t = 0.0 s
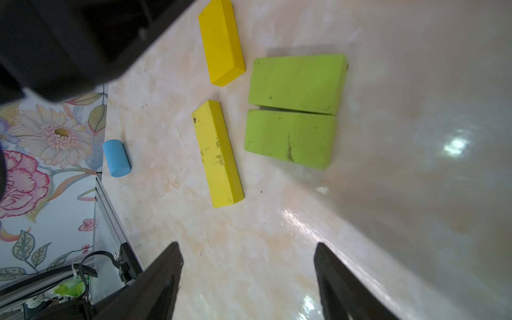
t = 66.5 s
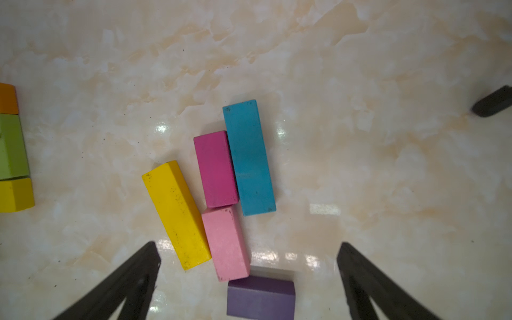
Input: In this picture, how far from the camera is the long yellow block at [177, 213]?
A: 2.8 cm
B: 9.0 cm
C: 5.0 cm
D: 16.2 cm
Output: D
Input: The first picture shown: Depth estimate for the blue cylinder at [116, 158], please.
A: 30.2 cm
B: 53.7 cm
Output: A
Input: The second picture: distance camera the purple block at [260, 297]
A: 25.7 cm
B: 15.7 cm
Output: B
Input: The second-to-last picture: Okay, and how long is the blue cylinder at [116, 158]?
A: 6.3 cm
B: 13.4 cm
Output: A
